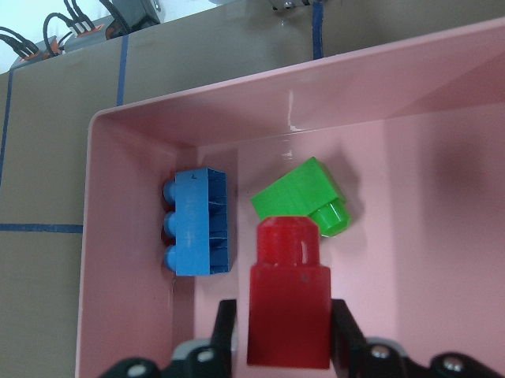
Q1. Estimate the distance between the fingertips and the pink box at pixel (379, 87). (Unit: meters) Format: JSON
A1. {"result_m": 0.17}

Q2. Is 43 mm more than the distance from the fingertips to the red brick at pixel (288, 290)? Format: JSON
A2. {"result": true}

